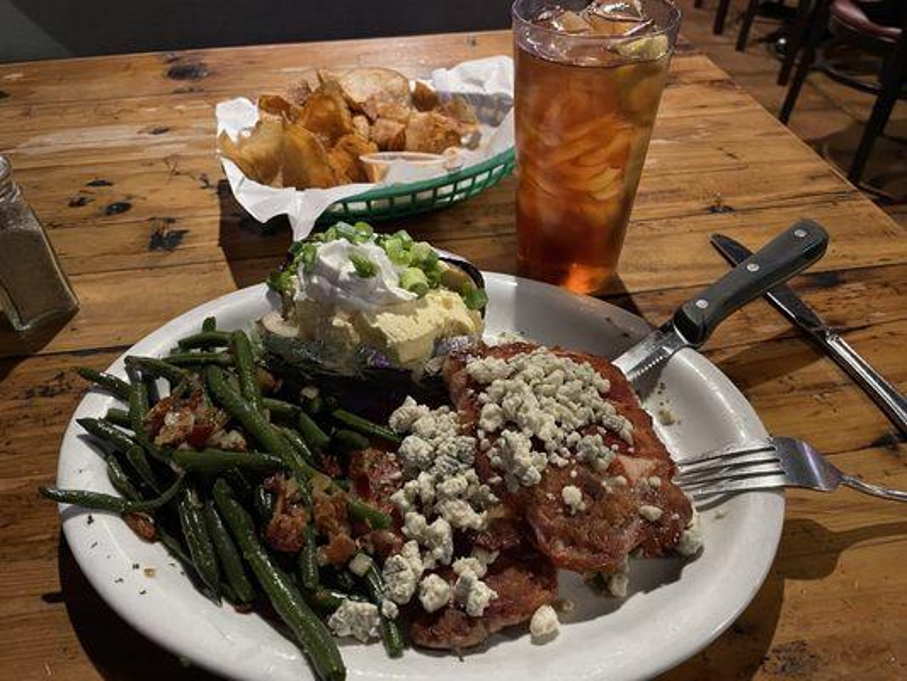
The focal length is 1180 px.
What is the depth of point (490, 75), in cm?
90.8
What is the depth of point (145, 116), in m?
0.937
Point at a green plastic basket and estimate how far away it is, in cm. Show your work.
Position in the image: (421, 193)
Edge pixels: (319, 222), (513, 167)
Size in the image = √((513 − 319)² + (222 − 167)²) = 202 px
True size ≈ 13.6 cm
Depth = focal length × true size ÷ size in the image = 1180 × 13.6 ÷ 202 = 79.4 cm
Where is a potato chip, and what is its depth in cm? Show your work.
Position in the image: (375, 85)
Edge pixels: (341, 85), (409, 87)
Size in the image = √((409 − 341)² + (87 − 85)²) = 68 px
True size ≈ 5.1 cm
Depth = focal length × true size ÷ size in the image = 1180 × 5.1 ÷ 68 = 88.5 cm
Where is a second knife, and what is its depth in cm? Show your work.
Position in the image: (826, 339)
Edge pixels: (717, 234), (906, 417)
Size in the image = √((906 − 717)² + (417 − 234)²) = 263 px
True size ≈ 15.9 cm
Depth = focal length × true size ÷ size in the image = 1180 × 15.9 ÷ 263 = 71.3 cm
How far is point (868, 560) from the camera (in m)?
0.603
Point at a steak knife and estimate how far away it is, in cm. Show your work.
Position in the image: (727, 297)
Edge pixels: (623, 371), (822, 228)
Size in the image = √((822 − 623)² + (371 − 228)²) = 245 px
True size ≈ 14.2 cm
Depth = focal length × true size ÷ size in the image = 1180 × 14.2 ÷ 245 = 68.4 cm
